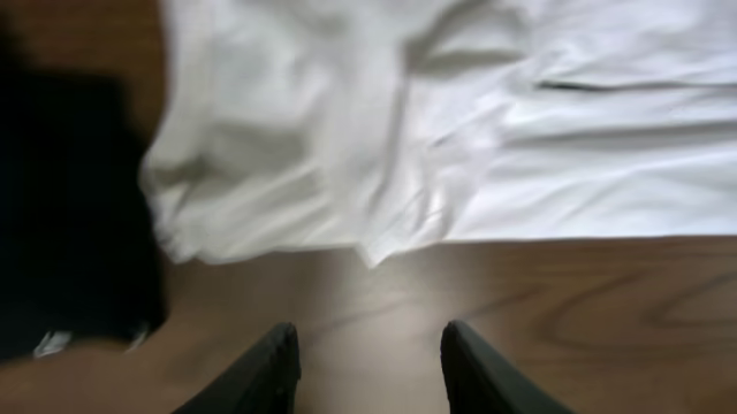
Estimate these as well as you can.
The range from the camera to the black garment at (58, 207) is 8.6 inches.
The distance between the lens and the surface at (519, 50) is 9.4 inches.
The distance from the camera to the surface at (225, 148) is 9.8 inches.
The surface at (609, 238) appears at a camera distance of 11.5 inches.
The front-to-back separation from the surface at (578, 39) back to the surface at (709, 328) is 3.4 inches.
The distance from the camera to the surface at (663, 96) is 10.1 inches.
